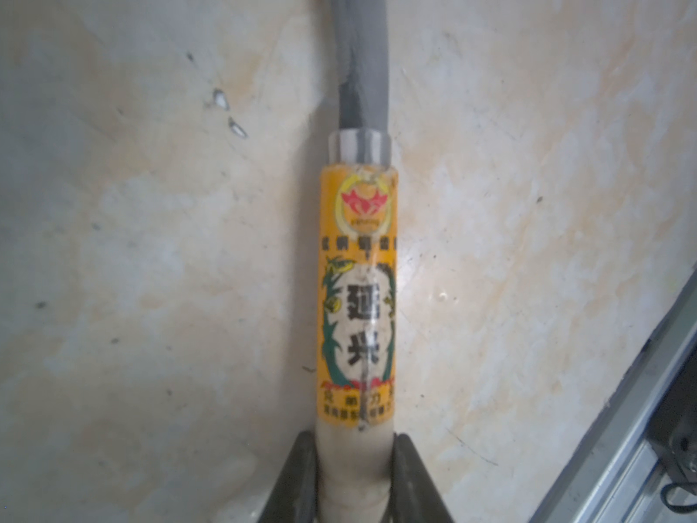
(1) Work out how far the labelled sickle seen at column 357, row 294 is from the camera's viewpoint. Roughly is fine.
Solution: 7 centimeters
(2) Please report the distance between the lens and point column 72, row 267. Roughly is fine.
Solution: 7 centimeters
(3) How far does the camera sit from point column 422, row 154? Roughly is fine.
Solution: 10 centimeters
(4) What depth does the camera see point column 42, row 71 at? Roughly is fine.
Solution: 6 centimeters
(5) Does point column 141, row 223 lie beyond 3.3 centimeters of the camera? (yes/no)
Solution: Yes
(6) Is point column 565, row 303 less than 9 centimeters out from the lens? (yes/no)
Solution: No
